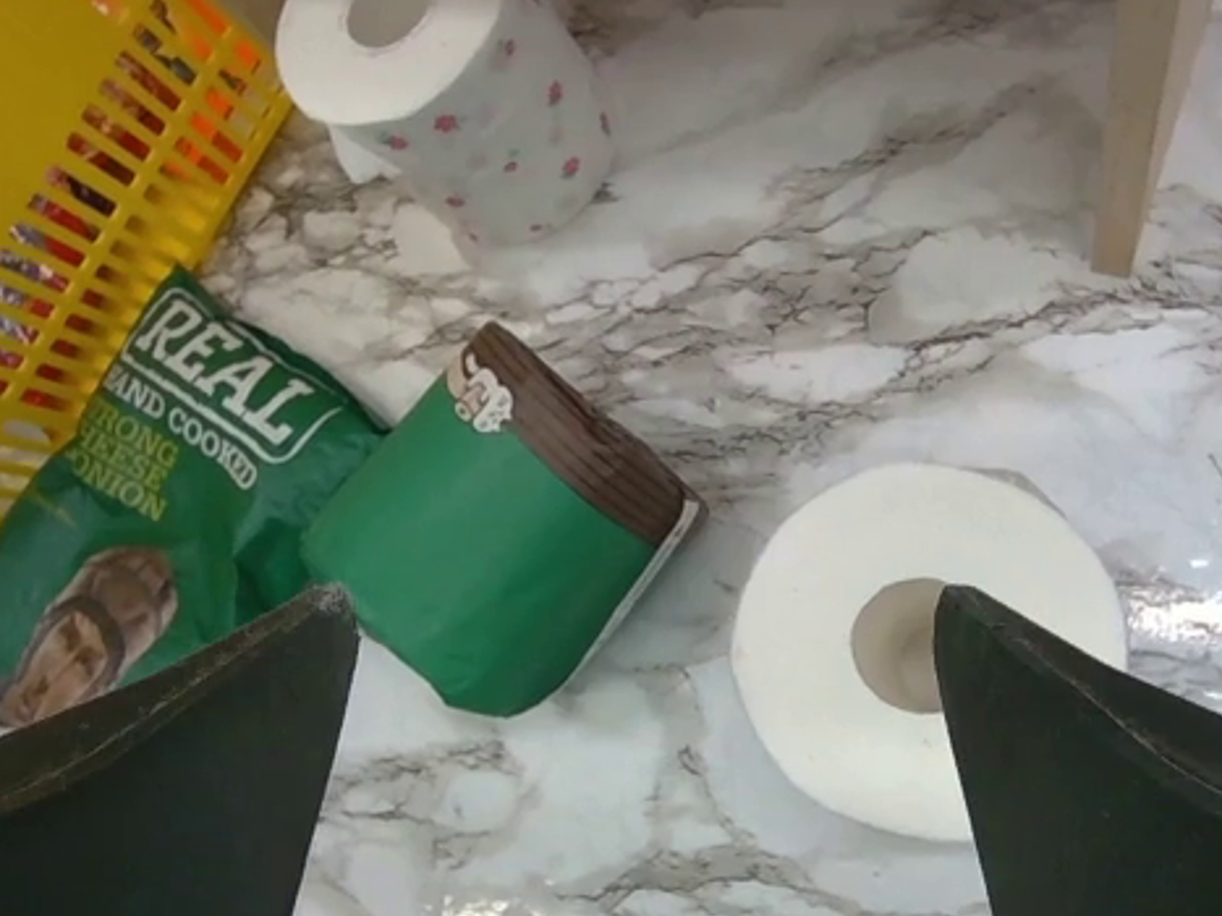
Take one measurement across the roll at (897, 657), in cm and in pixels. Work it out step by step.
True size ≈ 10.6 cm
Opposite edges: (789, 779), (1040, 498)
Size in the image = √((1040 − 789)² + (779 − 498)²) = 377 px
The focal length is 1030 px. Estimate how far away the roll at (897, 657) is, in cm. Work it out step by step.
Distance = focal length × true size ÷ size in the image = 1030 × 10.6 ÷ 377 = 29.0 cm
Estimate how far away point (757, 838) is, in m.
0.403
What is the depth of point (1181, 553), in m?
0.377
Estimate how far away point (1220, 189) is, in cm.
40.2
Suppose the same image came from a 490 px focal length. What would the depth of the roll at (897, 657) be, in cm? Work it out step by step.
Distance = focal length × true size ÷ size in the image = 490 × 10.6 ÷ 377 = 13.8 cm
